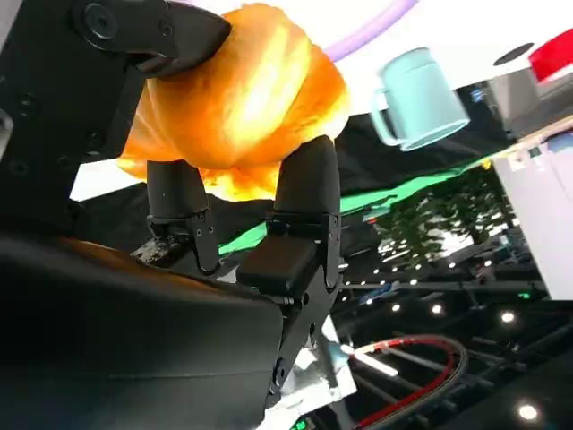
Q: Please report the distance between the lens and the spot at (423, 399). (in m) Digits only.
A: 3.610
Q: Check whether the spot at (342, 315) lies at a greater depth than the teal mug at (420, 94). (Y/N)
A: Y.
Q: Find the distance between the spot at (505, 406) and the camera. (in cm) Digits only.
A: 303.9
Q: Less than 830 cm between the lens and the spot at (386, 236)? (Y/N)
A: Y.
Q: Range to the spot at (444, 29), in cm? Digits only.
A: 36.1
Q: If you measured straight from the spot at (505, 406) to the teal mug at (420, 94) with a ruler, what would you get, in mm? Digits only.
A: 3653
